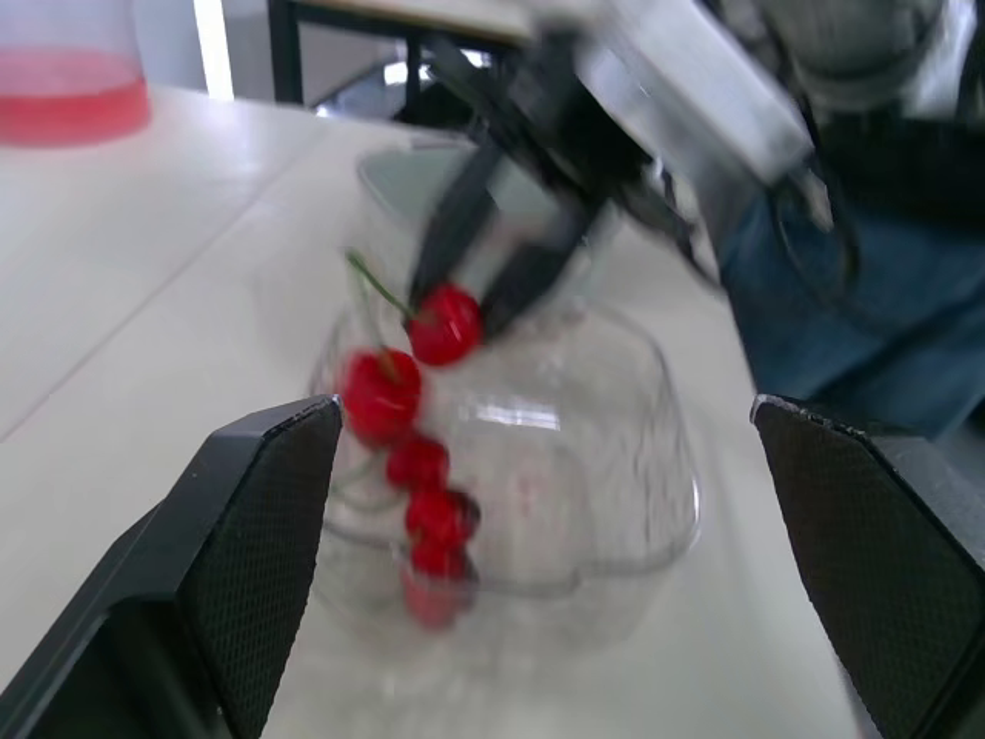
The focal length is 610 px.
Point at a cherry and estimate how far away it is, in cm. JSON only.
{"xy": [447, 327], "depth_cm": 23.5}
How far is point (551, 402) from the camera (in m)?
0.341
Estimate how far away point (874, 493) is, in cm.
7.0
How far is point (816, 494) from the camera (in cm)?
8.2
